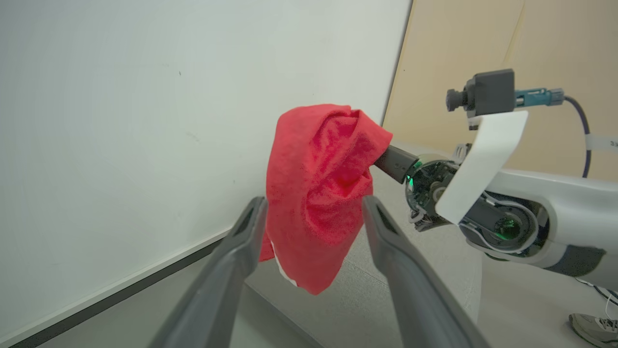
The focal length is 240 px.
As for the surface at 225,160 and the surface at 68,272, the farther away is the surface at 225,160.
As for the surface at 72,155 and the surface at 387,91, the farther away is the surface at 387,91.
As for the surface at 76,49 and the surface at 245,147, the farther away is the surface at 245,147.
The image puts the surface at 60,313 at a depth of 20.4 inches.
